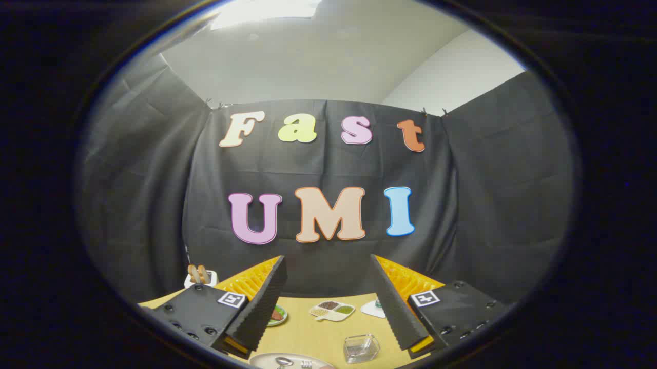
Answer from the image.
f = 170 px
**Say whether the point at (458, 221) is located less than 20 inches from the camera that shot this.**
No

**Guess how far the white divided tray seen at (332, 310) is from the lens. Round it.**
The depth is 21 inches.

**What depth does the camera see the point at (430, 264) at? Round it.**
29 inches from the camera.

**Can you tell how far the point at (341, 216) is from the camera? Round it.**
Roughly 31 inches.

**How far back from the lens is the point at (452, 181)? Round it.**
It's about 33 inches away.

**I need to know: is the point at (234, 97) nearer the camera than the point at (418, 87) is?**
No

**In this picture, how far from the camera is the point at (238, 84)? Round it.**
Around 60 inches.

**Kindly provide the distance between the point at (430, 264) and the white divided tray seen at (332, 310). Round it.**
Close to 23 inches.

